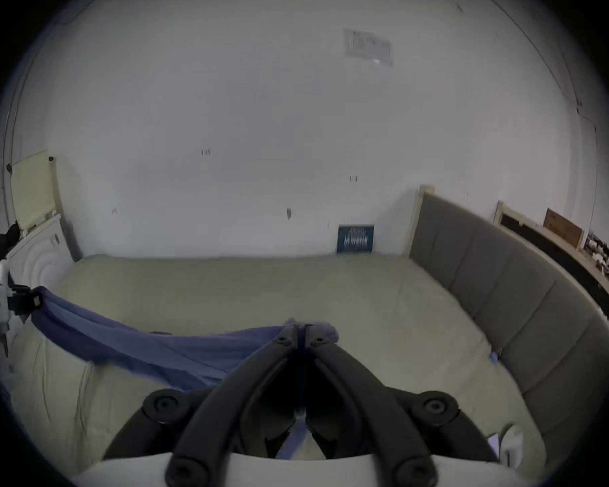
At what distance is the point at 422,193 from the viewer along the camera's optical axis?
73.4cm

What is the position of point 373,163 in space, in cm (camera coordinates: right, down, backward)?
(28.6, -33.0, -71.4)

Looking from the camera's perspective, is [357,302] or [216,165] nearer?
[357,302]

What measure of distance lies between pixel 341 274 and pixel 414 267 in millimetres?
321

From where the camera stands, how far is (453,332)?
15.13 inches

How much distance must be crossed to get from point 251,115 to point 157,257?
79.5 cm

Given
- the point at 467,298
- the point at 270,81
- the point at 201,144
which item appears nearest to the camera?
the point at 467,298

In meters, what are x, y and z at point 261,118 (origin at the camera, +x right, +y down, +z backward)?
(-0.160, -0.469, -0.604)

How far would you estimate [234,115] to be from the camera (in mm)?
587

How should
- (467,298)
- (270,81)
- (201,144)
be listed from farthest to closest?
(201,144)
(270,81)
(467,298)

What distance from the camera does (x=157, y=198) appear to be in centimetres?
69.0

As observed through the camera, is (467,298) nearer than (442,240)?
Yes

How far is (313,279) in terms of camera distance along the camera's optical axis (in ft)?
2.212

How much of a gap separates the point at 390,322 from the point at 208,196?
0.804 m

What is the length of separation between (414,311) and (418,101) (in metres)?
0.846

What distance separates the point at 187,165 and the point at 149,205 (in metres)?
0.288

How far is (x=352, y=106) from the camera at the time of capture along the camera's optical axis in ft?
1.977

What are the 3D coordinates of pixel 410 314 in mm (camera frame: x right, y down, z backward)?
(314, 207, -482)

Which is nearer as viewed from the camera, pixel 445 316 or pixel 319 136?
pixel 445 316

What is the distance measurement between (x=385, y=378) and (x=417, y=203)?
0.740m

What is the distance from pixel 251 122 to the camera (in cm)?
60.8

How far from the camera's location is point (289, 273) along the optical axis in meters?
0.702

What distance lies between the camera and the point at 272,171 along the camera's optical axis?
70.3 cm
